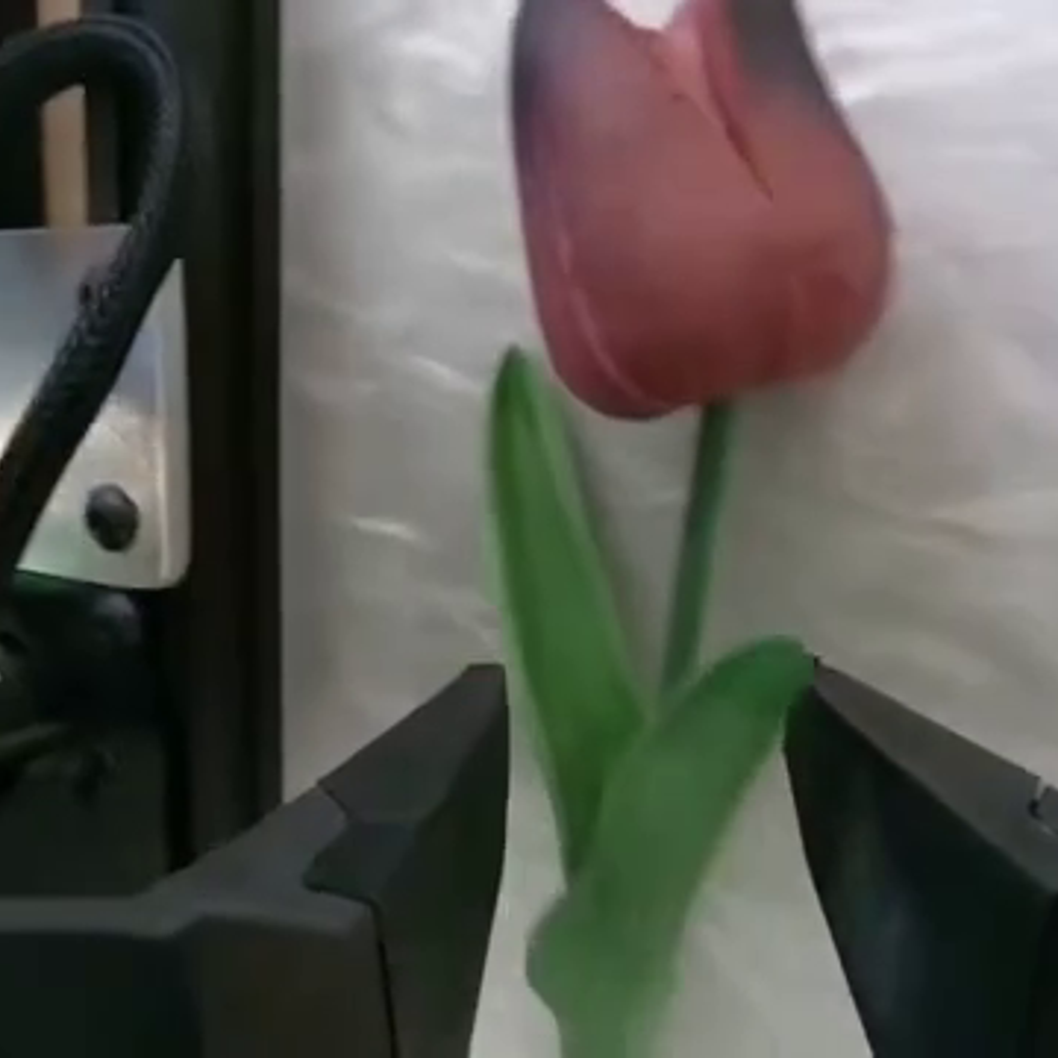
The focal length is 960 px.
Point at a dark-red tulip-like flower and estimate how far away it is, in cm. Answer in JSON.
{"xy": [695, 180], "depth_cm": 9.8}
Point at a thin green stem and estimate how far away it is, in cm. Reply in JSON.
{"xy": [683, 612], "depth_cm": 14.1}
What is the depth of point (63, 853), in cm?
12.3
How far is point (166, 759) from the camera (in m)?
0.145
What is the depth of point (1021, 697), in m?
0.126
